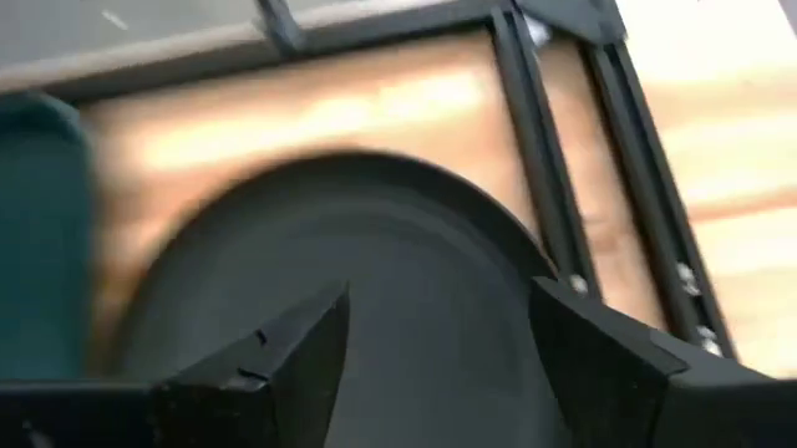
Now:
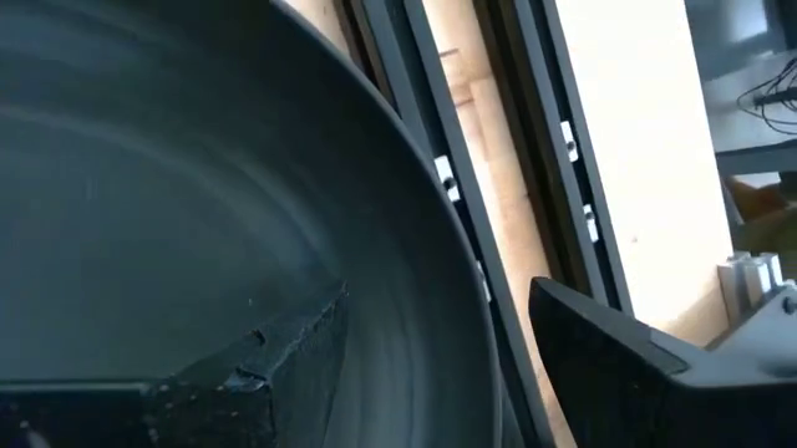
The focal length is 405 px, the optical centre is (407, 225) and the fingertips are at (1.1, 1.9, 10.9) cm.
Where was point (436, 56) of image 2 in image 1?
[579, 220]
